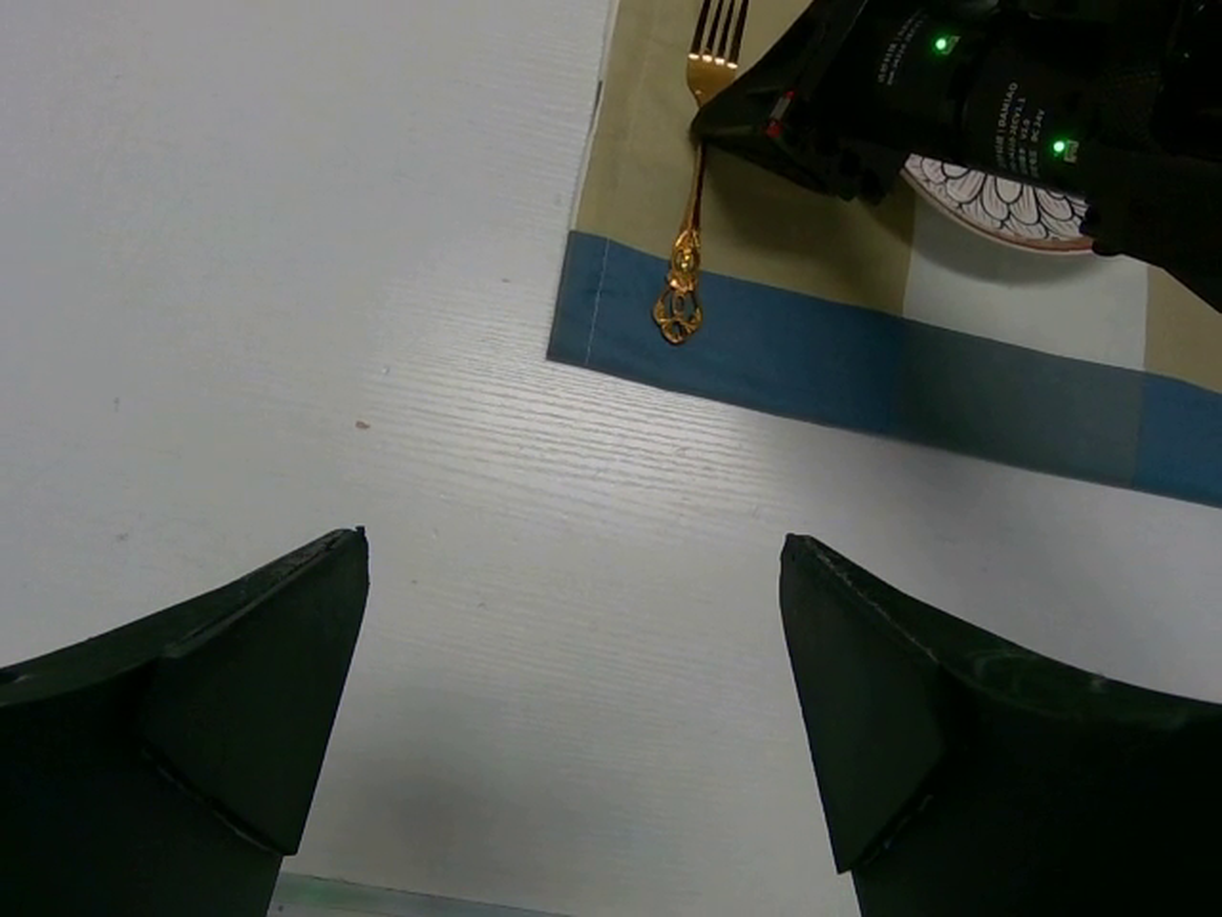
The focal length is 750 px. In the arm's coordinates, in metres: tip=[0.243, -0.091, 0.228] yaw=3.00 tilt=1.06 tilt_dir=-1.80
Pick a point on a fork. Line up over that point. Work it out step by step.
Fork: pixel (676, 295)
Spot straight below the gripper: (518, 574)
Offset right in the image ≈ 0.077 m
Offset up in the image ≈ 0.142 m
Image right, in the arm's axes = (cos(yaw), sin(yaw)) = (cos(3.00), sin(3.00)) = (-0.990, 0.141)
Image up, in the arm's axes = (-sin(yaw), cos(yaw)) = (-0.141, -0.990)
Move = offset right × image right + offset up × image up = 0.077 × (-0.990, 0.141) + 0.142 × (-0.141, -0.990) = (-0.096, -0.130) m
New position = tip + move = (0.243, -0.091) + (-0.096, -0.130) = (0.147, -0.221) m
Distance to move = √((-0.096)² + (-0.130)²) = 0.162 m
Already lined up (within 0.02 m)? 0.162 ≥ 0.02, so no
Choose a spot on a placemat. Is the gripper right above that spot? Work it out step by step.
Placemat: pixel (875, 319)
Spot straight below the gripper: (518, 574)
Offset right in the image ≈ 0.184 m
Offset up in the image ≈ 0.134 m
Image right, in the arm's axes = (cos(yaw), sin(yaw)) = (cos(3.00), sin(3.00)) = (-0.990, 0.141)
Image up, in the arm's axes = (-sin(yaw), cos(yaw)) = (-0.141, -0.990)
Move = offset right × image right + offset up × image up = 0.184 × (-0.990, 0.141) + 0.134 × (-0.141, -0.990) = (-0.201, -0.107) m
New position = tip + move = (0.243, -0.091) + (-0.201, -0.107) = (0.042, -0.198) m
Distance to move = √((-0.201)² + (-0.107)²) = 0.228 m
Lined up (within 0.02 m)? 0.228 ≥ 0.02, so no
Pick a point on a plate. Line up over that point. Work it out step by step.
Plate: pixel (1028, 218)
Spot straight below the gripper: (518, 574)
Offset right in the image ≈ 0.270 m
Offset up in the image ≈ 0.192 m
Image right, in the arm's axes = (cos(yaw), sin(yaw)) = (cos(3.00), sin(3.00)) = (-0.990, 0.141)
Image up, in the arm's axes = (-sin(yaw), cos(yaw)) = (-0.141, -0.990)
Move = offset right × image right + offset up × image up = 0.270 × (-0.990, 0.141) + 0.192 × (-0.141, -0.990) = (-0.294, -0.152) m
New position = tip + move = (0.243, -0.091) + (-0.294, -0.152) = (-0.051, -0.243) m
Distance to move = √((-0.294)² + (-0.152)²) = 0.331 m
Already lined up (within 0.02 m)? 0.331 ≥ 0.02, so no
